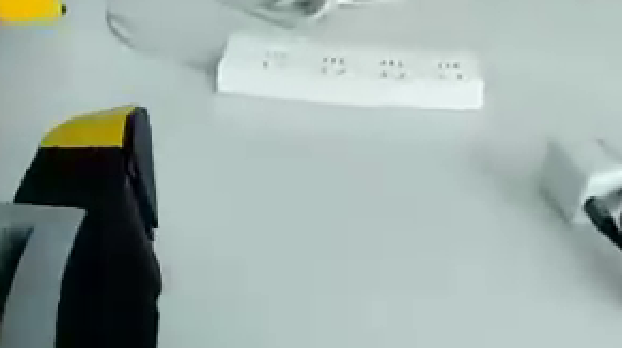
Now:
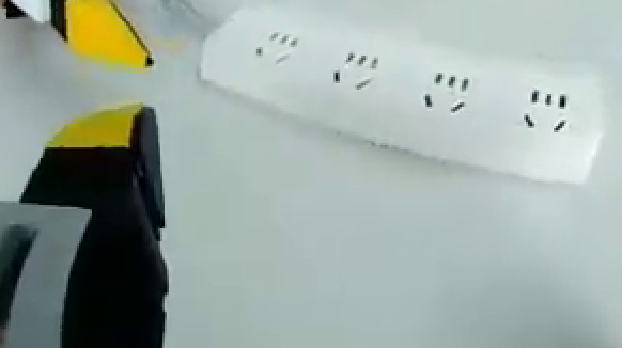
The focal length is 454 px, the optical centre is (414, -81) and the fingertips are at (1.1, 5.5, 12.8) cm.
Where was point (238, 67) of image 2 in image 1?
[251, 74]
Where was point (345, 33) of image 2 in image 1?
[312, 46]
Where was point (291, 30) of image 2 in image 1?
[277, 48]
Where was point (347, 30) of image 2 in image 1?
[312, 48]
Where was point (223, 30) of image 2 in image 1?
[226, 51]
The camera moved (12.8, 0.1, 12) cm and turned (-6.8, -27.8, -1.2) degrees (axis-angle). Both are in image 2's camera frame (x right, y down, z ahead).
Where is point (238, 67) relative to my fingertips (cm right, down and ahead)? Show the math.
Match in image 1: (251, 74)
Lens distortion: significant, but it mostly cancels in the depth
Corrected for the turn = (251, 74) rotated by (6.8, 27.8, 1.2) degrees = (477, 8)
Shift in x = 477 - 238 = 239 px
Pixels from centre = 477 - 414 = 63 px
Depth = (focal length * move right - pixels from centre * move ahead) / shift = (454 * 12.8 - 63 * 12) / 239 = (5811.2 - 756) / 239 = 5055.2 / 239 = 21.2 cm
Right of the camera ≈ -9.0 cm
Down from the camera ≈ 7.6 cm
Offset = (right, down, depth) - fingertips = (-9.0, 7.6, 21.2) - (1.1, 5.5, 12.8) = (-10.1, 2.1, 8.4) cm
Between the fingers? no
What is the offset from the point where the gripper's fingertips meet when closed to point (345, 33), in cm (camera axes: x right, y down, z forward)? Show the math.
Match in image 1: (312, 46)
Lens distortion: small
Corrected for the turn = (312, 46) rotated by (6.8, 27.8, 1.2) degrees = (535, -10)
Shift in x = 535 - 345 = 190 px
Pixels from centre = 535 - 414 = 121 px
Depth = (focal length * move right - pixels from centre * move ahead) / shift = (454 * 12.8 - 121 * 12) / 190 = (5811.2 - 1452) / 190 = 4359.2 / 190 = 22.9 cm
Right of the camera ≈ -3.6 cm
Down from the camera ≈ 5.9 cm
Offset = (right, down, depth) - fingertips = (-3.6, 5.9, 22.9) - (1.1, 5.5, 12.8) = (-4.7, 0.4, 10.1) cm
Between the fingers? no
